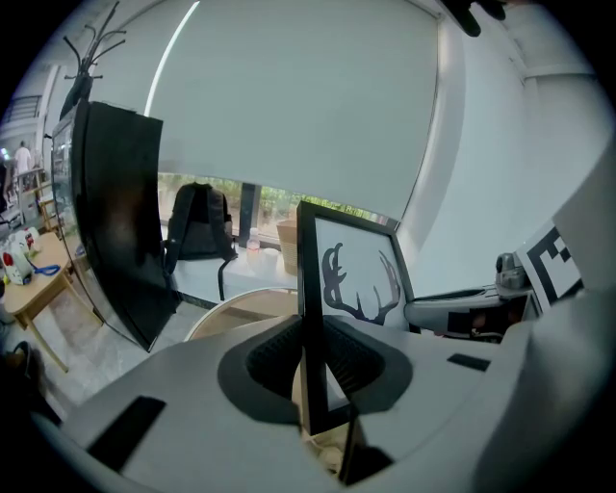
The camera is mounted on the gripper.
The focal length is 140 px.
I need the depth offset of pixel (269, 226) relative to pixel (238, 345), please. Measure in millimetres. 960 mm
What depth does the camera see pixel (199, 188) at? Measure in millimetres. 610 mm
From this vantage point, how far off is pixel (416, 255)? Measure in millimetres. 670 mm
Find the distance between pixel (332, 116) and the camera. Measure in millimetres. 543 mm
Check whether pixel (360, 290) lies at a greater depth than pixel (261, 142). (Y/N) N
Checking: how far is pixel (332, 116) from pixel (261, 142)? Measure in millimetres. 353 mm
